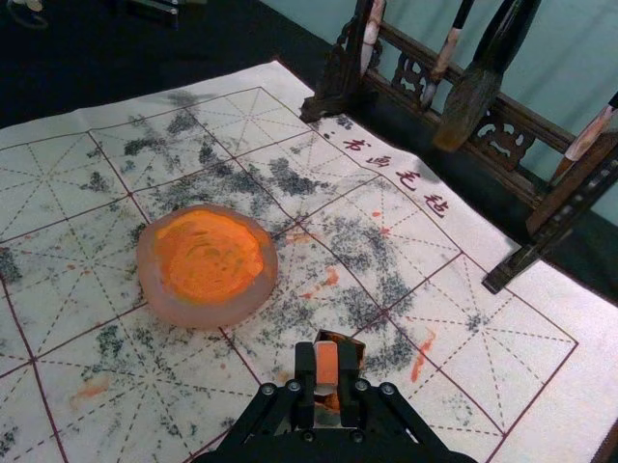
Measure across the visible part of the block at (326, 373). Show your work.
True span: about 2.1 cm
Edge pixels: (326, 340), (327, 394)
Apparent span = sqrt((327 - 326)^2 + (394 - 340)^2) = 54 px
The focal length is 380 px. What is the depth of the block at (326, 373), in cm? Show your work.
Distance from the camera = focal length * true span / apparent span = 380 * 2.1 / 54 = 14.8 cm
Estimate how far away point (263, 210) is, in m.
0.319
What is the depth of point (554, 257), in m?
0.322
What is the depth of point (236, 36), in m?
0.533
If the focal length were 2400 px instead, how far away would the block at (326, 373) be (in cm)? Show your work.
Distance from the camera = focal length * true span / apparent span = 2400 * 2.1 / 54 = 93.3 cm
